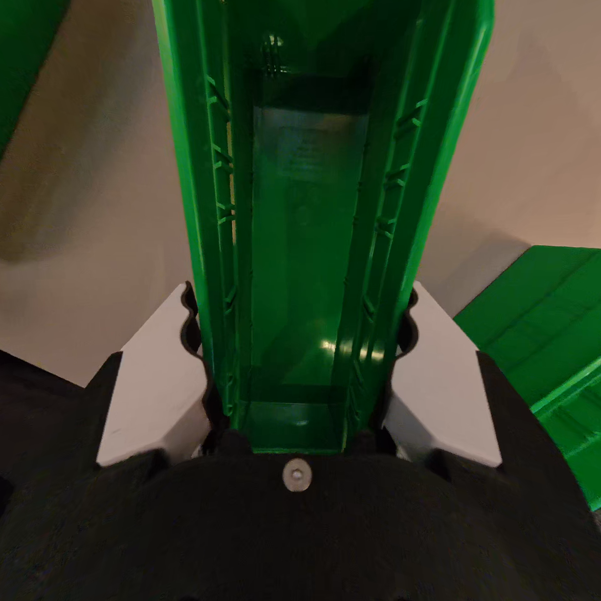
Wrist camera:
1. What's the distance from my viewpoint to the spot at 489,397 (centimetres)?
6.9
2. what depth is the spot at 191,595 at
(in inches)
1.4
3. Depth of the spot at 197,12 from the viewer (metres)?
0.085
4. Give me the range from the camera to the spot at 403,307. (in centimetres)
10.8
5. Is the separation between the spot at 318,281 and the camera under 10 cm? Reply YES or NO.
NO.
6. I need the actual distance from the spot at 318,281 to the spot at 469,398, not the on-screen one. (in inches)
5.1
